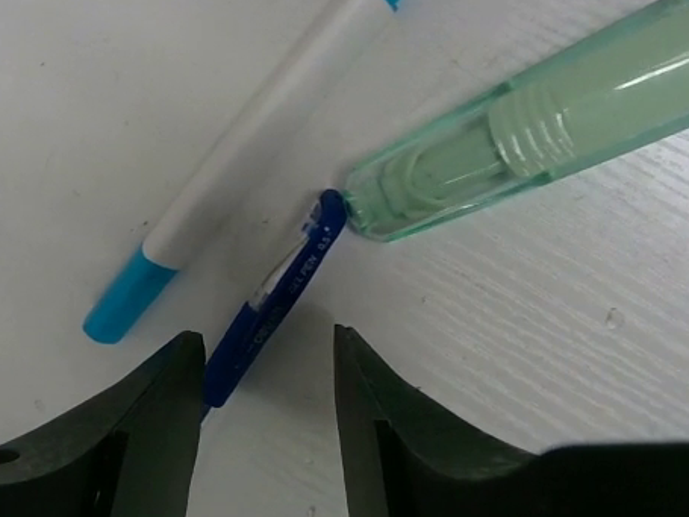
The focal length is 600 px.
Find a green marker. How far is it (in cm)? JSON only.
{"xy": [660, 70], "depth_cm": 12.0}
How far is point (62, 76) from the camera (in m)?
0.166
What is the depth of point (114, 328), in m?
0.164
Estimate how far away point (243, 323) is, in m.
0.155
